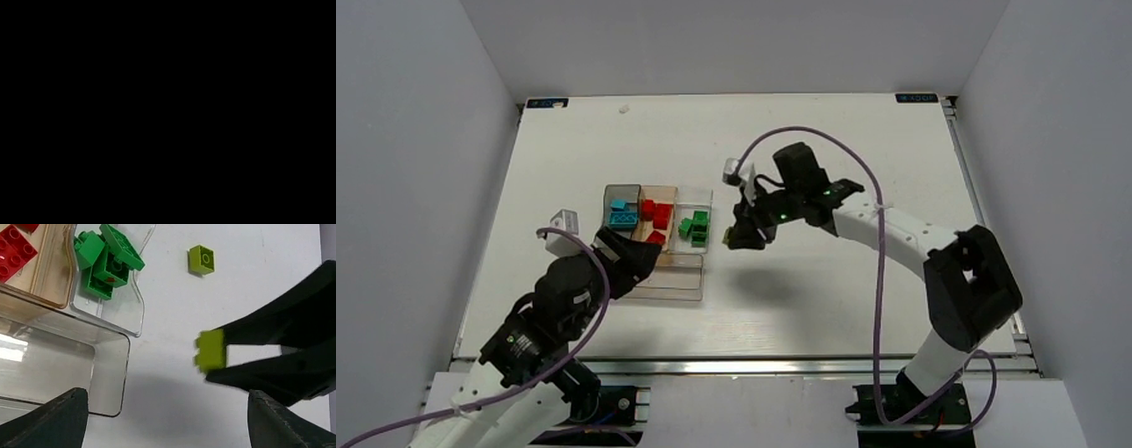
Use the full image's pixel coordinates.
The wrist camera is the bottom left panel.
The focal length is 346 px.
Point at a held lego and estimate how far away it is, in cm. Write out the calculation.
Pixel: (210, 352)
Opposite edges: (198, 353), (226, 348)
Apparent span = sqrt((226 - 198)^2 + (353 - 348)^2) = 28 px
True span ≈ 2.4 cm
Distance from the camera = focal length * true span / apparent span = 346 * 2.4 / 28 = 29.7 cm
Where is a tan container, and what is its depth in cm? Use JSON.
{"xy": [54, 259], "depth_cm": 33.3}
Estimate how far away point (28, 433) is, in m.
0.093
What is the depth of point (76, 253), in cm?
32.7
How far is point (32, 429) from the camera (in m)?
0.096
